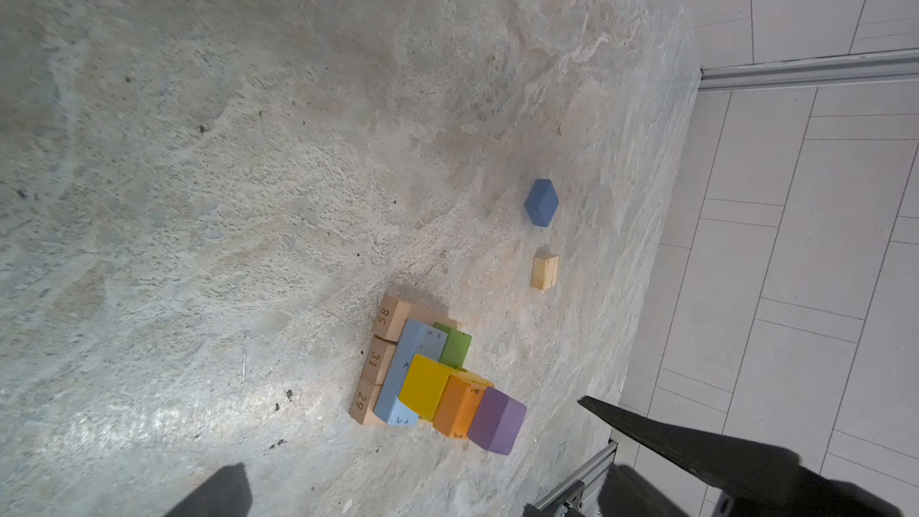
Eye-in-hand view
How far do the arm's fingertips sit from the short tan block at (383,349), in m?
0.149 metres.
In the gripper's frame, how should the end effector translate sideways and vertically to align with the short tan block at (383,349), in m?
The in-plane displacement from the gripper axis to the short tan block at (383,349) amounts to 0.025 metres to the left and 0.064 metres down.
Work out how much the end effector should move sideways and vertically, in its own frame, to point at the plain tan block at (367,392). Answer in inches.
Go 1.3 inches to the left and 3.4 inches down.
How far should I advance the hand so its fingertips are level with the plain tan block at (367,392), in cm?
Estimated 12.1 centimetres.
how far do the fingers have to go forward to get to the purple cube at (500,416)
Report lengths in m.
0.091 metres along the approach axis.
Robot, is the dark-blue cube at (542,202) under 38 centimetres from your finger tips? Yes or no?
yes
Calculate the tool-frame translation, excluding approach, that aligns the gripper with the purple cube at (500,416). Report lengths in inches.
The in-plane displacement from the gripper axis to the purple cube at (500,416) amounts to 1.7 inches to the right and 2.9 inches down.
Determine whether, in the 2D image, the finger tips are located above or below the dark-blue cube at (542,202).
In the 2D image, the finger tips are below the dark-blue cube at (542,202).
